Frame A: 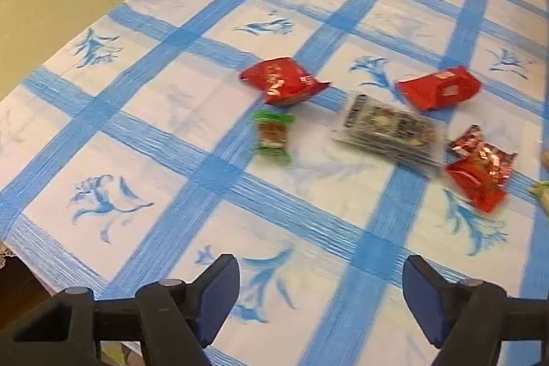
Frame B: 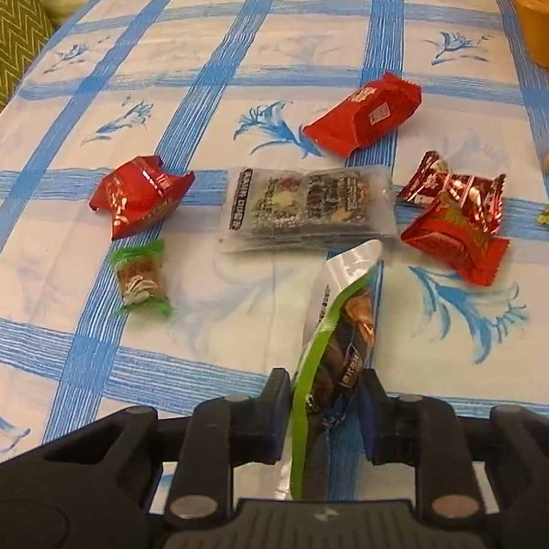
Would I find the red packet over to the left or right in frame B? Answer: right
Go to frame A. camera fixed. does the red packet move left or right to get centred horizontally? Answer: left
